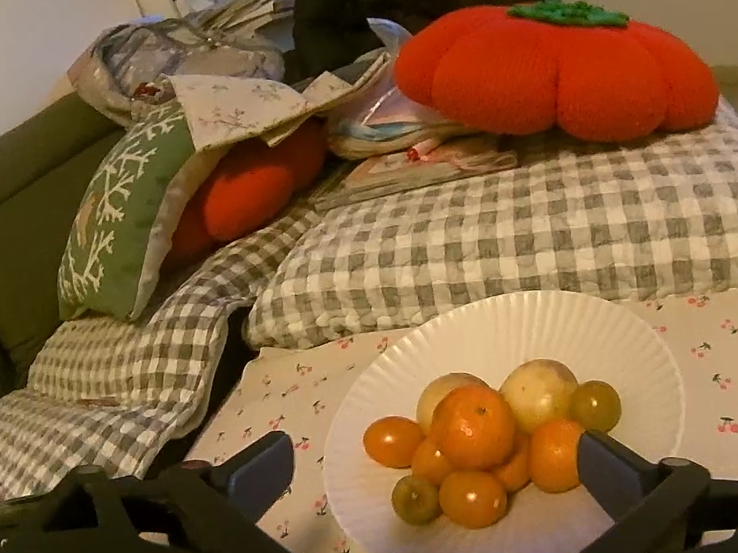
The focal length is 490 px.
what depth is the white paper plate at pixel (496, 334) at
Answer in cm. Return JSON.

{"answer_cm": 34.4}

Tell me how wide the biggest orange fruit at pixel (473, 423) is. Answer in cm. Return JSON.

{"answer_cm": 4.1}

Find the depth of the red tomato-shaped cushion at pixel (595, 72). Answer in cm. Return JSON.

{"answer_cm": 39.1}

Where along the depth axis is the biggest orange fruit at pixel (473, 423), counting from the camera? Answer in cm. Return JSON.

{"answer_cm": 22.9}

